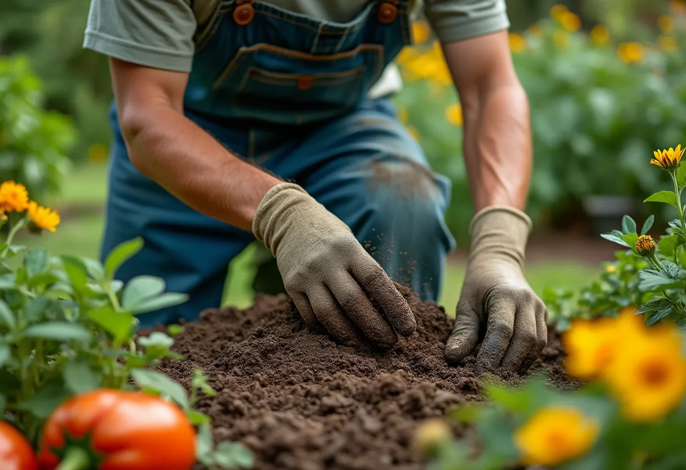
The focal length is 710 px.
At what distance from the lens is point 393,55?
100 inches

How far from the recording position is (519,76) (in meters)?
4.79

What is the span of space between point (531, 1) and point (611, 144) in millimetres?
6114

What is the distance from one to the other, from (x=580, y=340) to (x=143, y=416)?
555mm

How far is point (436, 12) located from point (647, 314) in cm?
131

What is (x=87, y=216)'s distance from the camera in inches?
265

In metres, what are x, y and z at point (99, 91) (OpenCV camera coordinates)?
(-3.42, -2.01, 9.96)

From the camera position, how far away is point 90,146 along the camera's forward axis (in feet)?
35.4

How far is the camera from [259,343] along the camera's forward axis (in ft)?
5.42

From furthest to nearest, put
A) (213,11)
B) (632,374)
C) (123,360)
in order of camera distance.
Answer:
(213,11), (123,360), (632,374)

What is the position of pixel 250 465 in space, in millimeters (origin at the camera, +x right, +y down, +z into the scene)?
(-128, 317, 975)

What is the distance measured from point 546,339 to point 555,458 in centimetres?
103

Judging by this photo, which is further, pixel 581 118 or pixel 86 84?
pixel 86 84

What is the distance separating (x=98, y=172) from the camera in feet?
31.9

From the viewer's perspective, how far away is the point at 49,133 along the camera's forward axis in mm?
5453

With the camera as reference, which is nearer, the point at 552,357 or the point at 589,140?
the point at 552,357

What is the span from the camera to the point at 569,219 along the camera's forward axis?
206 inches

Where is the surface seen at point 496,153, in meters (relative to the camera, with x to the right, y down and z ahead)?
(0.49, -0.26, 2.27)

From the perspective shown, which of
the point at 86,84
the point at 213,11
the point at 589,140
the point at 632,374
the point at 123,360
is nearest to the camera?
the point at 632,374

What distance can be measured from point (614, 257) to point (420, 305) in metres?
3.32

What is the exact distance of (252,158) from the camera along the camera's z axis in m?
2.55

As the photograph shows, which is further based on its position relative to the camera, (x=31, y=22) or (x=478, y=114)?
(x=31, y=22)

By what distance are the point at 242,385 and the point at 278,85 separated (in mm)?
1216
